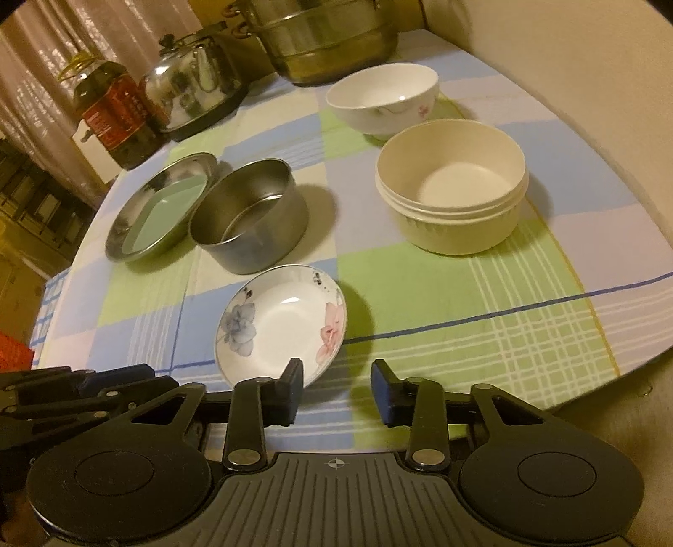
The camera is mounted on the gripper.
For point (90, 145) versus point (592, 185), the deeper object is point (90, 145).
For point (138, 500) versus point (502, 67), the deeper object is point (502, 67).
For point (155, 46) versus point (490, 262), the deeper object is point (155, 46).
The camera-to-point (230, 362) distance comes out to 8.8 in.
